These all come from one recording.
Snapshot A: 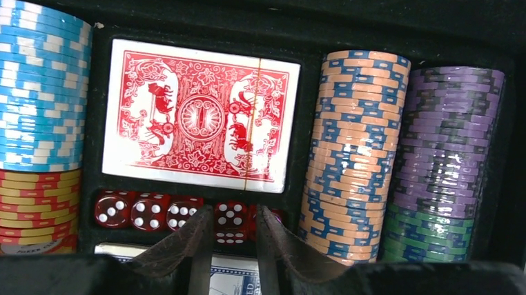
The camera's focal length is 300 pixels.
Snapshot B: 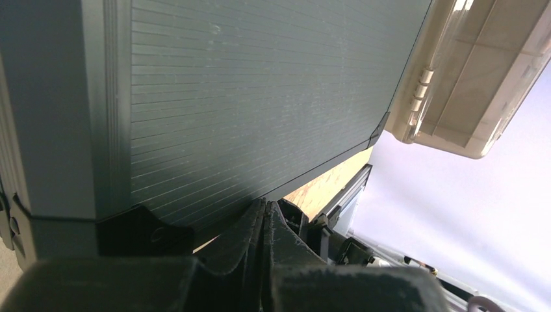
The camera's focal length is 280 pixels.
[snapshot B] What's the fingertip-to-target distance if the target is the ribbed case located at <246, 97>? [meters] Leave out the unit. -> 0.062
